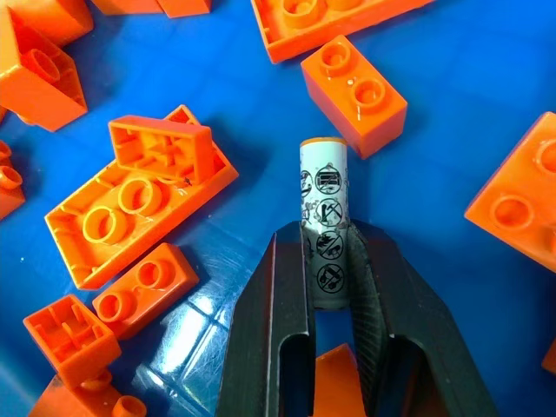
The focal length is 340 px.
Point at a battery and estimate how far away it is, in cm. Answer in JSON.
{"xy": [323, 228], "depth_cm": 9.2}
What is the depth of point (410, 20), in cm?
11.5
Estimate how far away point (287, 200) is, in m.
0.11
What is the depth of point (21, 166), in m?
0.14
